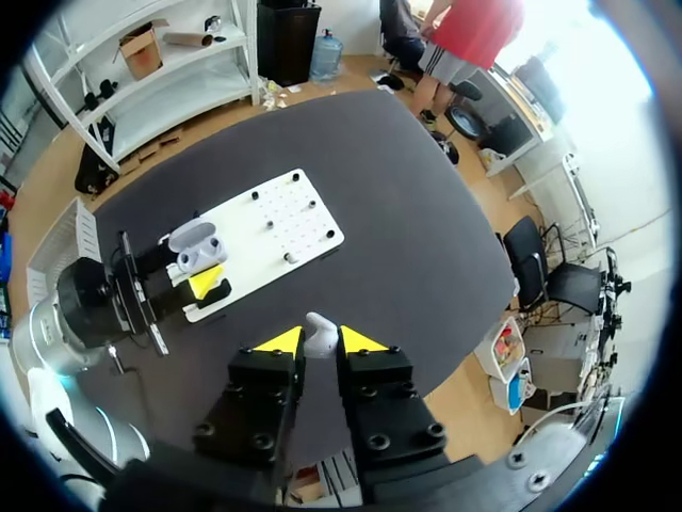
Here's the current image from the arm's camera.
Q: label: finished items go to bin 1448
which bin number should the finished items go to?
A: the finished items should go to bin 1448.
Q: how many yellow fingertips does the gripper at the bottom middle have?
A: two
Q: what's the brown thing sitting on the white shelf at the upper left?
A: an open cardboard box
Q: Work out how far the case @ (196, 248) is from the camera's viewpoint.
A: ~18.0 centimeters
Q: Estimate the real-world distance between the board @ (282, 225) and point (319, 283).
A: ~11.2 centimeters
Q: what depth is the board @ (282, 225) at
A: ~36.8 centimeters
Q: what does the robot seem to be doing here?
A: it looks like it's handling an earbud while another gripper holds the open charging case.
